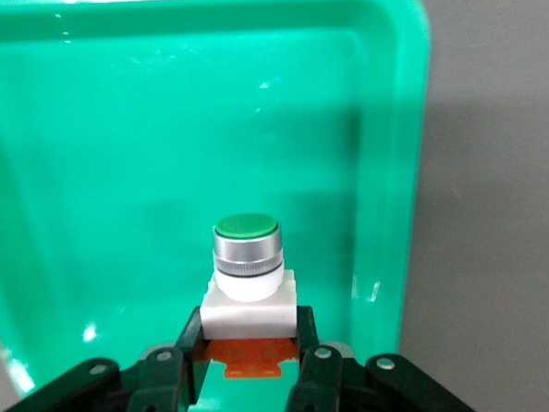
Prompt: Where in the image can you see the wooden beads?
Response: Can't see any wooden beads.

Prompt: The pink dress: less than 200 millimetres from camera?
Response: Not in frame.

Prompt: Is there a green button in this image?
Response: Yes.

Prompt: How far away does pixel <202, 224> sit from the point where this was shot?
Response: 234 millimetres.

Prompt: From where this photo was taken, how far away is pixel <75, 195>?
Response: 230 millimetres.

